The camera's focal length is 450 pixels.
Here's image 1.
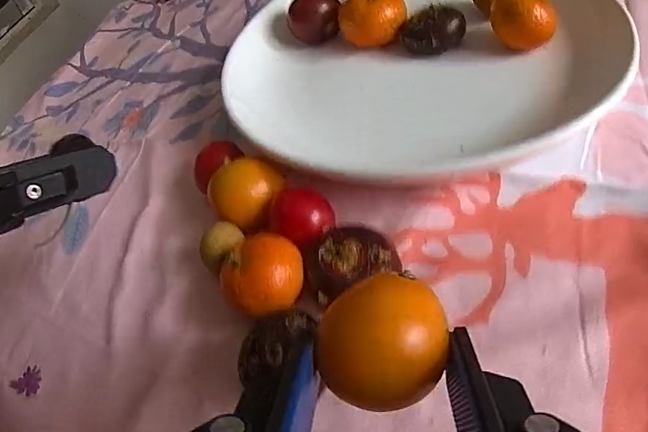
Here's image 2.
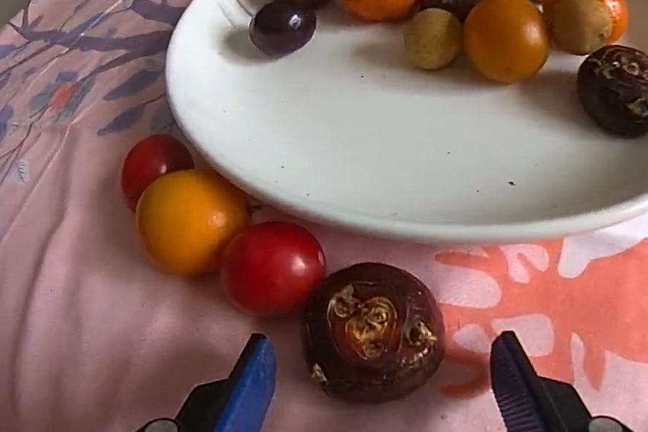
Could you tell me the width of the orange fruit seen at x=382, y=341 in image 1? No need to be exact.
~3 centimetres.
